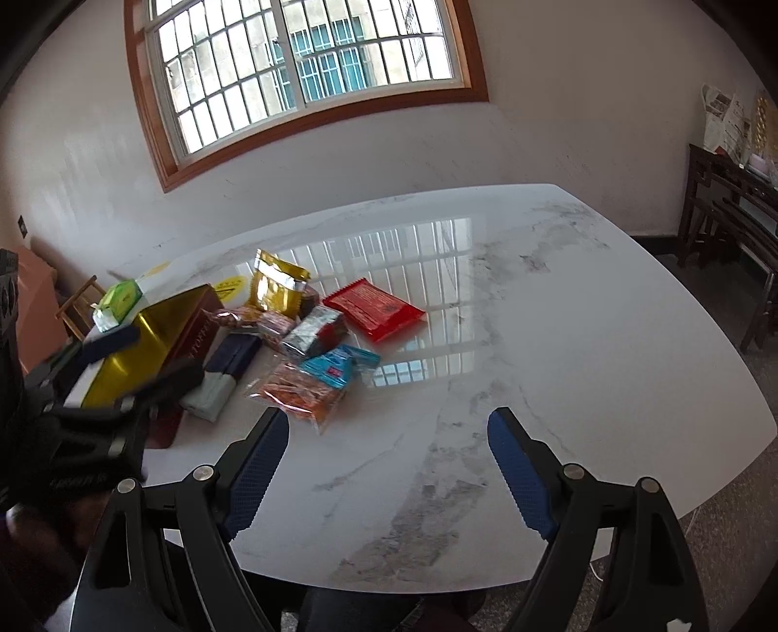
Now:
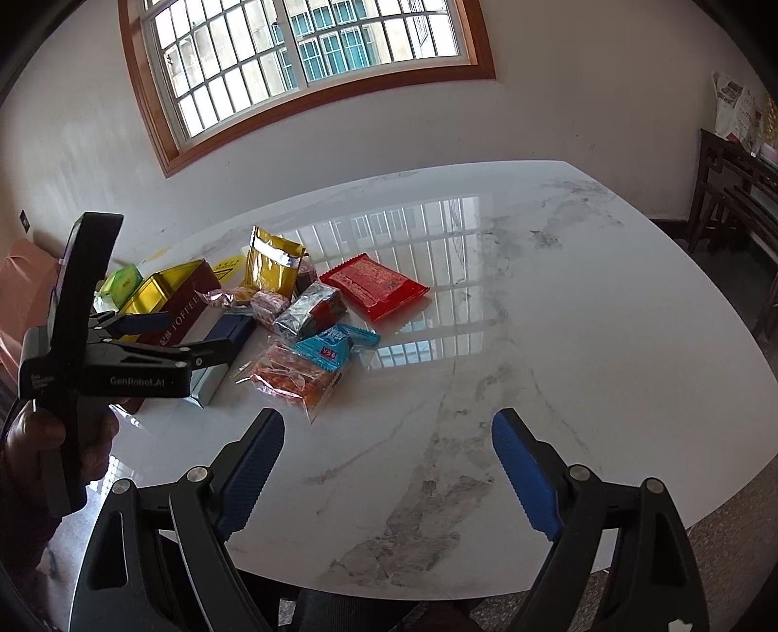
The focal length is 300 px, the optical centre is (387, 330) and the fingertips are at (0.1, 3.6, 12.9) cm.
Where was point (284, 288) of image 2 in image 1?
[289, 310]
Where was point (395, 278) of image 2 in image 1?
[394, 302]
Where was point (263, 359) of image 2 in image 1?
[272, 377]
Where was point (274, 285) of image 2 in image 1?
[280, 307]
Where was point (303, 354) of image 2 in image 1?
[310, 373]
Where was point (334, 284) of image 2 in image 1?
[336, 307]
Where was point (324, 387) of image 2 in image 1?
[331, 402]
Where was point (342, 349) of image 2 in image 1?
[347, 368]
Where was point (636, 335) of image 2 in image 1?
[620, 351]
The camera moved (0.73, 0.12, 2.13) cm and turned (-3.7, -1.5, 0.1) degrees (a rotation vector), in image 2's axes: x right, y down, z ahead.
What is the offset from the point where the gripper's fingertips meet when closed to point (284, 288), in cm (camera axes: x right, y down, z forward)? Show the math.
Same point in image 1: (289, 310)
Lens distortion: too large to triangulate
Depth ≈ 28.6 cm
Right of the camera ≈ -10.3 cm
Down from the camera ≈ -4.2 cm
From the fingertips = (right, down, depth) - fingertips = (-10.3, -4.2, 28.6) - (0.1, 3.6, 12.9) = (-10.4, -7.8, 15.7) cm
Between the fingers? no
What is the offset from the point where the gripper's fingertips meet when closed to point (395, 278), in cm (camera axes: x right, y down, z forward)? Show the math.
Same point in image 1: (394, 302)
Lens distortion: small
Corrected for the turn = (394, 302) rotated by (3.7, 1.5, -0.1) degrees = (402, 282)
Disparity in x = 402 - 395 = 7 px, too small to triangulate
Depth ≈ 28.2 cm
Right of the camera = (x - centre x) · depth / focal length = (395 - 387) · 28.2 / 300 = 0.8 cm
Down from the camera = (y - centre y) · depth / focal length = (278 - 330) · 28.2 / 300 = -4.9 cm
From the fingertips = (right, down, depth) - fingertips = (0.8, -4.9, 28.2) - (0.1, 3.6, 12.9) = (0.7, -8.5, 15.3) cm
Between the fingers? no
